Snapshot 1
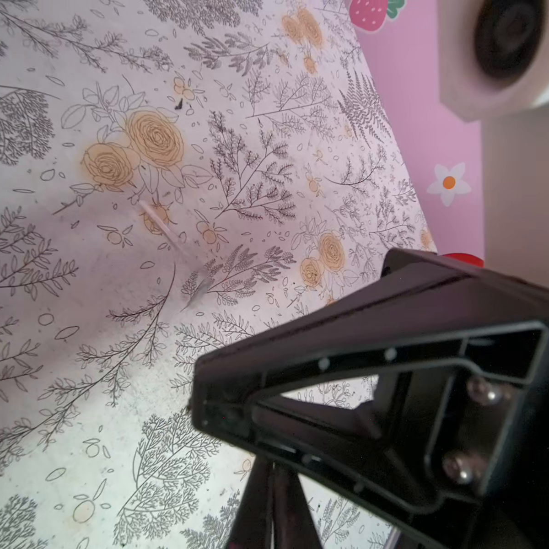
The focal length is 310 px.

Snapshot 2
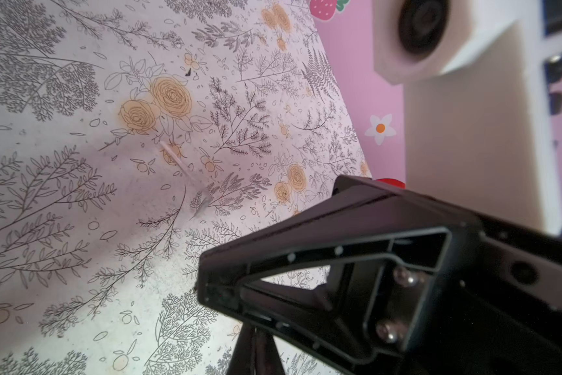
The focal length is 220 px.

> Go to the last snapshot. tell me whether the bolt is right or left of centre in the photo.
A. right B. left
A
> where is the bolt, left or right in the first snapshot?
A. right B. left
A
